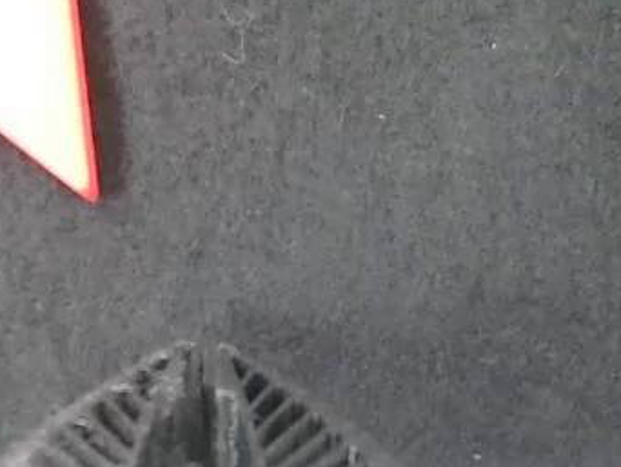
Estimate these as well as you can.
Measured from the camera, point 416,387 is 151 mm away.
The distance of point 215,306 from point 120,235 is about 21 mm.
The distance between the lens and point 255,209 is 148 mm.
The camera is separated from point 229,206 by 147 mm.
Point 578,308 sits 155 mm from the camera.
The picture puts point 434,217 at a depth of 152 mm.
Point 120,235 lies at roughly 144 mm from the camera.
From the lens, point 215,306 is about 145 mm away.
